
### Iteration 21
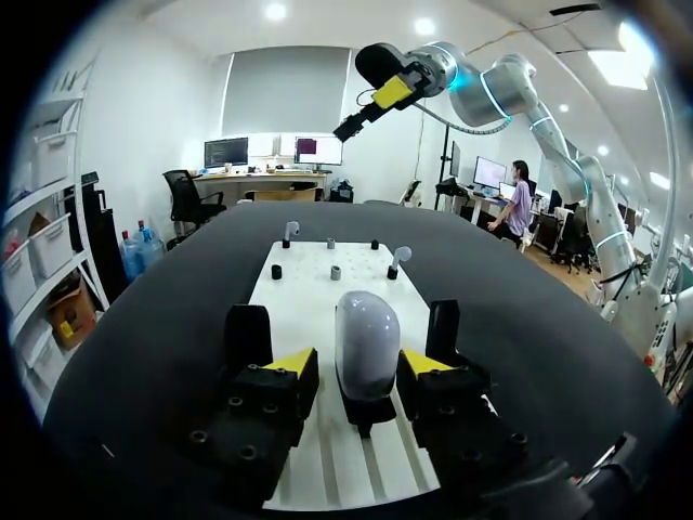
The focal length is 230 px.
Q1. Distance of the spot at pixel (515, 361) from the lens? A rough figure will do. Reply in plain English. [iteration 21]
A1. The z-distance from the camera to the spot at pixel (515, 361) is 0.14m.

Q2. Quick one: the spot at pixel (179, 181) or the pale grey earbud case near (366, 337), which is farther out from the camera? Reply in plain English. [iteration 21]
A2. Between the spot at pixel (179, 181) and the pale grey earbud case near (366, 337), the one that lies farther from the camera is the spot at pixel (179, 181).


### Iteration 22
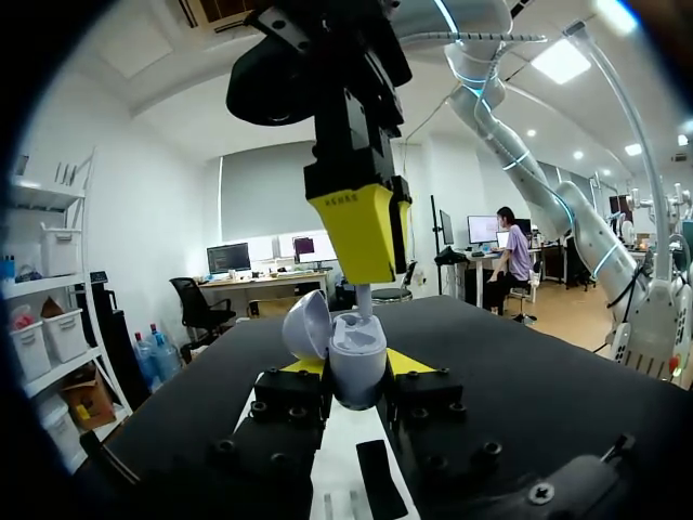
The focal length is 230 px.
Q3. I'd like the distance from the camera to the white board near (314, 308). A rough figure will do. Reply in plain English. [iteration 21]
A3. The white board near (314, 308) lies at roughly 0.19m from the camera.

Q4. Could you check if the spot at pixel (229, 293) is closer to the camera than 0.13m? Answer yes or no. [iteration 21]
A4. no


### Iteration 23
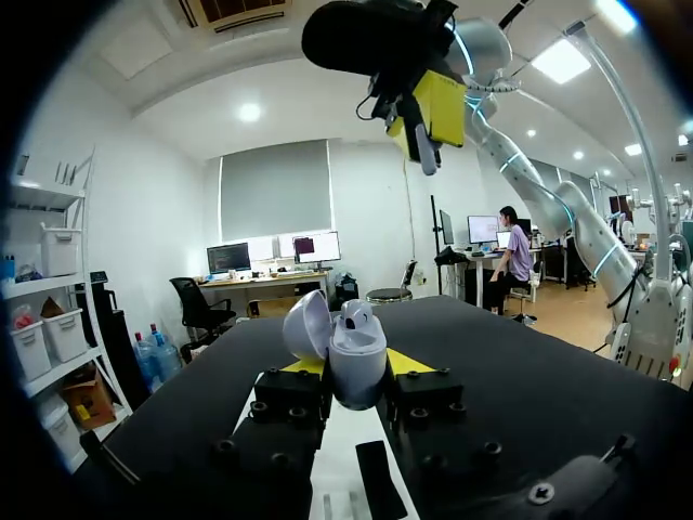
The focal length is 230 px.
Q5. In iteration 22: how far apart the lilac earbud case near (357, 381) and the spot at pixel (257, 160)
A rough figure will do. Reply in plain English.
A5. The 3D distance between the lilac earbud case near (357, 381) and the spot at pixel (257, 160) comes to 3.37m.

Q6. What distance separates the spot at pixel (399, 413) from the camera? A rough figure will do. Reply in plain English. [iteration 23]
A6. The distance between the lens and the spot at pixel (399, 413) is 0.07m.

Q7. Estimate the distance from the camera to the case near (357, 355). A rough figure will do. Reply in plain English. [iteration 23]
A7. The camera's distance to the case near (357, 355) comes out to 0.09m.

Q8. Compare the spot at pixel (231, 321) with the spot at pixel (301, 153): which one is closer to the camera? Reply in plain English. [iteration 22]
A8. Measured from the camera, the closer of the spot at pixel (231, 321) and the spot at pixel (301, 153) is the spot at pixel (231, 321).

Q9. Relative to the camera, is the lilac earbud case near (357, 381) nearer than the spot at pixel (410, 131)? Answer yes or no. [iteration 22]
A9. yes

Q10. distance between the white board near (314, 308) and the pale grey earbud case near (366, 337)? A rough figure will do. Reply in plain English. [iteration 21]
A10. Going straight from the white board near (314, 308) to the pale grey earbud case near (366, 337) covers 0.11m.

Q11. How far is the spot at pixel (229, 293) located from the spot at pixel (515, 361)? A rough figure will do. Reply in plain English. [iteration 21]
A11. The actual distance between the spot at pixel (229, 293) and the spot at pixel (515, 361) is close to 0.27m.

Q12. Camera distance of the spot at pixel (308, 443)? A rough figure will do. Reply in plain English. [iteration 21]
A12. The spot at pixel (308, 443) lies at roughly 0.08m from the camera.

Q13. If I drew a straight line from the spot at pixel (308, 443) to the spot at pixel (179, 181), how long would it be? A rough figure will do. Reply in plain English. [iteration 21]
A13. A straight line from the spot at pixel (308, 443) to the spot at pixel (179, 181) would be 2.21m long.

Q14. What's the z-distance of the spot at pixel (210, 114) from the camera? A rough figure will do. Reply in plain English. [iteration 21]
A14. The distance from the camera to the spot at pixel (210, 114) is 2.06m.

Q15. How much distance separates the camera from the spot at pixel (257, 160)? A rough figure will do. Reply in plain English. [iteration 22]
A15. The depth of the spot at pixel (257, 160) is 2.75m.

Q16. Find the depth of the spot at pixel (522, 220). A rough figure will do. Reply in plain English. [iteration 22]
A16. In camera coordinates, the spot at pixel (522, 220) has a depth of 2.70m.

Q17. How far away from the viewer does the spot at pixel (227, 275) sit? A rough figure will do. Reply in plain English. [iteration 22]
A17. The spot at pixel (227, 275) is at a depth of 2.39m.

